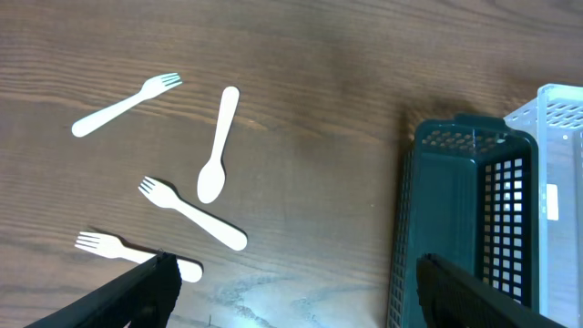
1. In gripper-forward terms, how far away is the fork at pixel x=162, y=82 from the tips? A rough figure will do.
about 35 centimetres
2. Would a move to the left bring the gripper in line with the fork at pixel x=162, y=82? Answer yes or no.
yes
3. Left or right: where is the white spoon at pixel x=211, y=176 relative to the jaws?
left
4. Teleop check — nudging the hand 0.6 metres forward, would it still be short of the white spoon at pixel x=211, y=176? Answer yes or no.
no
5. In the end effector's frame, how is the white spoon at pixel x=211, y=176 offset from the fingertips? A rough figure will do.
11 centimetres left; 11 centimetres down; 27 centimetres forward
